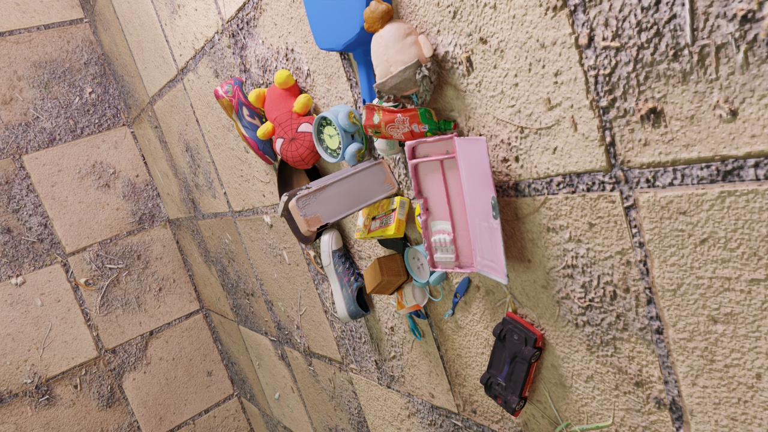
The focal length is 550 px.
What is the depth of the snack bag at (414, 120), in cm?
89.8
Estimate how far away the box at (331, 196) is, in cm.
103.3
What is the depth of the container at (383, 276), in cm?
114.7
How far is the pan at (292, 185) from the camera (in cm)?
134.9
